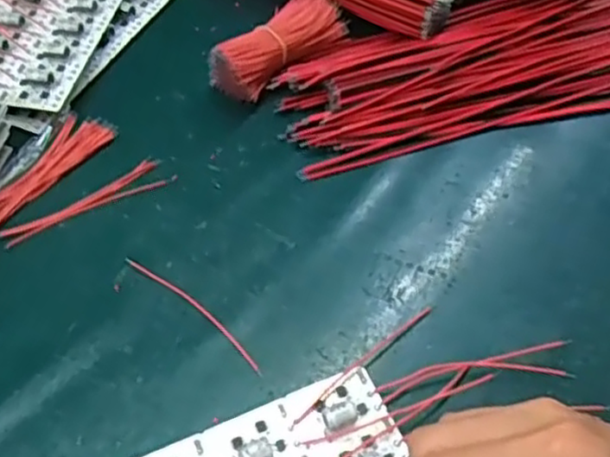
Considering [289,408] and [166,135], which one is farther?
[166,135]

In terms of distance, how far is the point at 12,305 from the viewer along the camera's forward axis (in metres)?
0.350

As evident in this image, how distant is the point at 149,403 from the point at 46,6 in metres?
0.301

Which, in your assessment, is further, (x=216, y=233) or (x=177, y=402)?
(x=216, y=233)

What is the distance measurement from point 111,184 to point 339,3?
0.658ft

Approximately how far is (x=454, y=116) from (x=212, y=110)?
15.2cm

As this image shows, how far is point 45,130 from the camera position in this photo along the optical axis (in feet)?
1.359

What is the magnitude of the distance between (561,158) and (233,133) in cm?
19.7

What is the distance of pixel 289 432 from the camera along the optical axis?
308 millimetres

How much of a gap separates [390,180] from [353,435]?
0.157 meters

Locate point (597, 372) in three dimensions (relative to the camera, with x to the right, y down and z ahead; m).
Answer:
(0.138, 0.068, 0.327)

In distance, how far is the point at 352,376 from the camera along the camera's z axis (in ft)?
1.066

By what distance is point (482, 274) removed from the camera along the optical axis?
36.3cm

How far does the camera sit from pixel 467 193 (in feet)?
1.307

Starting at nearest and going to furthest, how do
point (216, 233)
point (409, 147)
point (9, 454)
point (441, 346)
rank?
point (9, 454)
point (441, 346)
point (216, 233)
point (409, 147)

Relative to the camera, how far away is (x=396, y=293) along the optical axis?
1.171ft

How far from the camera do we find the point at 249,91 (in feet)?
1.408

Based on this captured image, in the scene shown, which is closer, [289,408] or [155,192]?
[289,408]

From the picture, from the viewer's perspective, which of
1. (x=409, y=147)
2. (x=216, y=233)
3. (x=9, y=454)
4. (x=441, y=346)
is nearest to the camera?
(x=9, y=454)

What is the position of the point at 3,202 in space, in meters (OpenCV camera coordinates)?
(-0.167, -0.014, 0.384)

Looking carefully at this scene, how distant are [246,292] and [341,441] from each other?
0.301 feet

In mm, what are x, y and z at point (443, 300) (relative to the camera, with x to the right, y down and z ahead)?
(71, 37, 353)

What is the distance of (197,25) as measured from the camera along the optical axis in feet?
1.632
